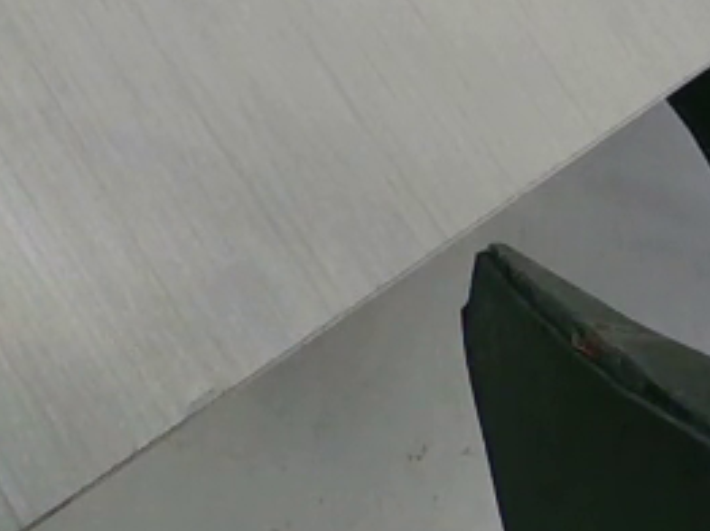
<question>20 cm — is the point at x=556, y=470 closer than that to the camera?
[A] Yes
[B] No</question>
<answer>A</answer>
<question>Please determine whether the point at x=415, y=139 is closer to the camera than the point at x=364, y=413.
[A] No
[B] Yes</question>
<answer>B</answer>
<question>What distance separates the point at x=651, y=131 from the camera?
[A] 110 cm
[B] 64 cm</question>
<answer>B</answer>
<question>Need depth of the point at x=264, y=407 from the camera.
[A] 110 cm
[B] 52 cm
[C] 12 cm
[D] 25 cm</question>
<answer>B</answer>
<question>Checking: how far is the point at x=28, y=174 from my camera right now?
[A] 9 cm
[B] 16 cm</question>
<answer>B</answer>
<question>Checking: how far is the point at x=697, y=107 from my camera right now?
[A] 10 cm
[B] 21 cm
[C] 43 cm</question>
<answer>C</answer>
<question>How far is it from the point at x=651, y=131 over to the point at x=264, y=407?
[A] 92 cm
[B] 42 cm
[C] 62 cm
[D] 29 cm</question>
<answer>D</answer>
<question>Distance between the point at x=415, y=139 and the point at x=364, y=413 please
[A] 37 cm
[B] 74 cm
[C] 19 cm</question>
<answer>A</answer>
